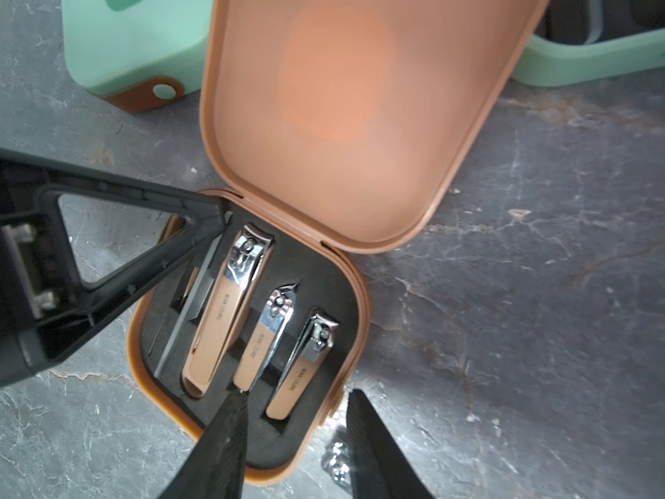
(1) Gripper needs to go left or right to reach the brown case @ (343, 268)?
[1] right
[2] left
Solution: [1]
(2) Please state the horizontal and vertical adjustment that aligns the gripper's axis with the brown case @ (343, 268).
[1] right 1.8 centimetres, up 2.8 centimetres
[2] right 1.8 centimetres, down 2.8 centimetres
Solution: [1]
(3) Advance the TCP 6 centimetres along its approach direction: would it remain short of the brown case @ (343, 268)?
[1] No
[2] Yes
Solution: [1]
